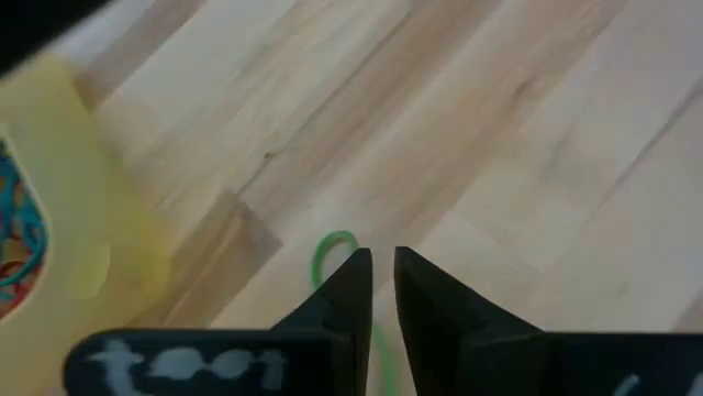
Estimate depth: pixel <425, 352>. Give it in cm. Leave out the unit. 7.6
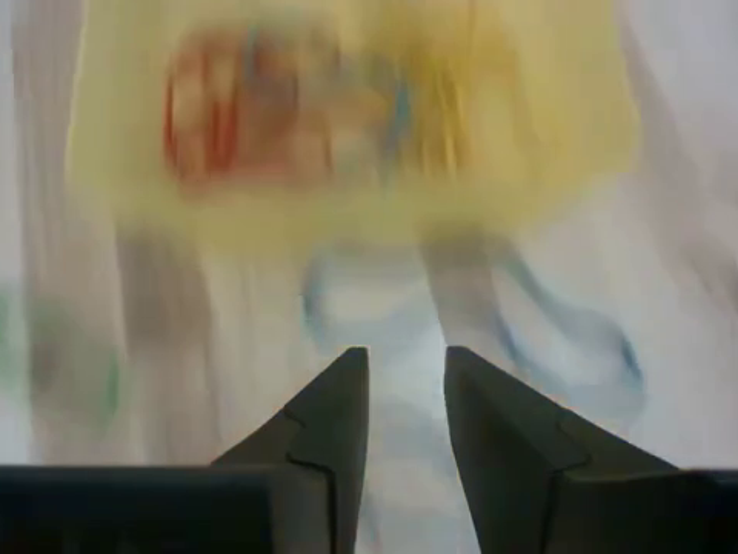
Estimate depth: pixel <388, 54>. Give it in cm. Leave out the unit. 24.5
